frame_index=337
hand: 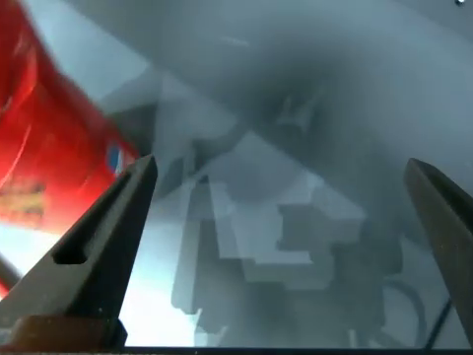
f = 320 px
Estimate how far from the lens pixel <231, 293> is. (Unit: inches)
6.6 inches.
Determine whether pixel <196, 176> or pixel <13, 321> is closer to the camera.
Pixel <13, 321>.
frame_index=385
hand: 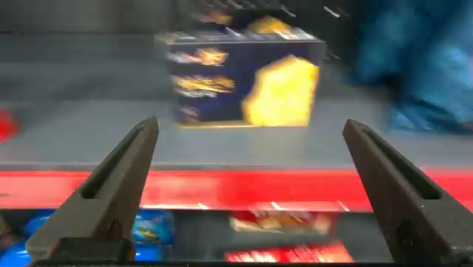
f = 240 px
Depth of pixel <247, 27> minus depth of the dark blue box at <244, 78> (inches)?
5.7 inches.
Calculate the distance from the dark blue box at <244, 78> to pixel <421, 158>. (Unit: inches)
8.4 inches.
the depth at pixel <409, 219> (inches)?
3.0 inches.
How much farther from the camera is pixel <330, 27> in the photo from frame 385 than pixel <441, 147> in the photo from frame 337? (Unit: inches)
10.8 inches.
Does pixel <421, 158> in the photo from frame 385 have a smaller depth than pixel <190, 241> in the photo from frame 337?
No.
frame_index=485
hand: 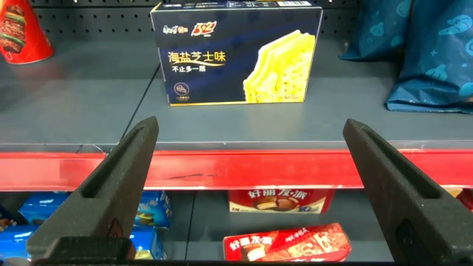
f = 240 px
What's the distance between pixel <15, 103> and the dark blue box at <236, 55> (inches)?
11.1 inches.
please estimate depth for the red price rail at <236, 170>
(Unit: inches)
9.8 inches.
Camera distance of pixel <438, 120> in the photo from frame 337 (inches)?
8.4 inches.
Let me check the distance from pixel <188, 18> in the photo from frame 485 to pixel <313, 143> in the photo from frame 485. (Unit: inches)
7.1 inches.
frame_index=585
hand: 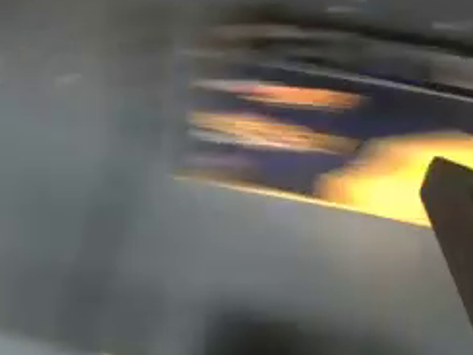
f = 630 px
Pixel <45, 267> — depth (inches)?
14.3 inches.
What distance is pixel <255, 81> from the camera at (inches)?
14.4 inches.
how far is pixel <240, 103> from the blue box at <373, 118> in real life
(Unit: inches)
3.0 inches.
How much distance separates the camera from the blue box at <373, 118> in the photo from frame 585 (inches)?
14.9 inches.
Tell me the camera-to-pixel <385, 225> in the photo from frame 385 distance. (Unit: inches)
3.5 inches.
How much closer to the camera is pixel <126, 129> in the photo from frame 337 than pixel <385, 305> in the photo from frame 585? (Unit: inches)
7.2 inches.
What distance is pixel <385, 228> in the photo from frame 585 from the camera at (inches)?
16.6 inches.
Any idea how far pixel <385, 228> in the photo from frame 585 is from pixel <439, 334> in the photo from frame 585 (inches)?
2.9 inches.
